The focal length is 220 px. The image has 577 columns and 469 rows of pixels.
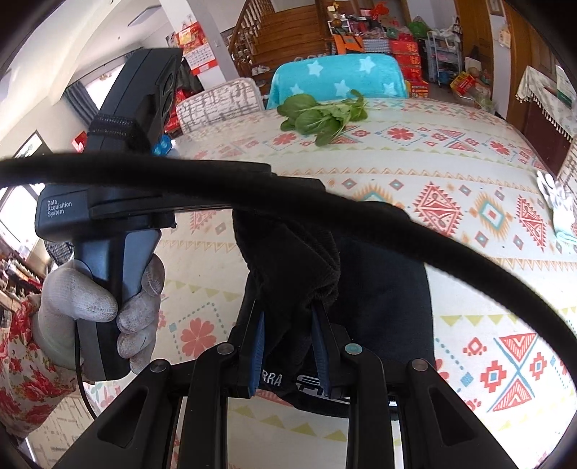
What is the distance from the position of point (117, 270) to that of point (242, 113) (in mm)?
822

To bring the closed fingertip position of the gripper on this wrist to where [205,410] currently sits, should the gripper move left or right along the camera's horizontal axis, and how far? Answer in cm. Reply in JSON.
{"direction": "left", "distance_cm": 2.5}

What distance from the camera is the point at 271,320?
0.406 feet

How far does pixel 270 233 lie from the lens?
5.05 inches

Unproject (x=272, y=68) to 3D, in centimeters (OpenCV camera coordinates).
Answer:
(-18.5, -277.8, 260.1)

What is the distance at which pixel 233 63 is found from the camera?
1973 millimetres

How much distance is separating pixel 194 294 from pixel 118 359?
0.624ft

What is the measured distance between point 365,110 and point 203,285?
0.540 m

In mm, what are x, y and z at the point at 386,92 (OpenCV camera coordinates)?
(318, -485, 509)

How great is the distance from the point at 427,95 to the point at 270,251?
272.7 cm

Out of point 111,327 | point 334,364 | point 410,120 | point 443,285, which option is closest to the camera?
point 334,364

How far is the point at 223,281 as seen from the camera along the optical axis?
28.7cm

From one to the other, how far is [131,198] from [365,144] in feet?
1.361

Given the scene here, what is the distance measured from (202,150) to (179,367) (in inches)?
25.39

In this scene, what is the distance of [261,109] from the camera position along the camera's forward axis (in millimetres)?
698

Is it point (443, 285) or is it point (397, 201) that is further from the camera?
point (397, 201)

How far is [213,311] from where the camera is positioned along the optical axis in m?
0.265

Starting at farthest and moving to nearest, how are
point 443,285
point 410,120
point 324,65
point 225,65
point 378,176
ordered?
1. point 225,65
2. point 324,65
3. point 410,120
4. point 378,176
5. point 443,285

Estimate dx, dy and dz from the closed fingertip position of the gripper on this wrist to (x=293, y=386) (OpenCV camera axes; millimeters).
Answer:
(5, 60, 5)

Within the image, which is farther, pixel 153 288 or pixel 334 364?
pixel 153 288

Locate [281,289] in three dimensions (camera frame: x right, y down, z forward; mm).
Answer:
(-2, 23, 123)

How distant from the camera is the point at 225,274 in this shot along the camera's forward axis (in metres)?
0.294

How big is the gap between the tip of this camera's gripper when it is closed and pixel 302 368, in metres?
0.050

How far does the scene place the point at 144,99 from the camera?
70mm

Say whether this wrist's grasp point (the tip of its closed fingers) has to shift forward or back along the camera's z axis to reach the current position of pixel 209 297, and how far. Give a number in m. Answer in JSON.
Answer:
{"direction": "forward", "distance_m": 0.150}

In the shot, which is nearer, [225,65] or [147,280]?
[147,280]

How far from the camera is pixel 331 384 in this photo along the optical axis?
64mm
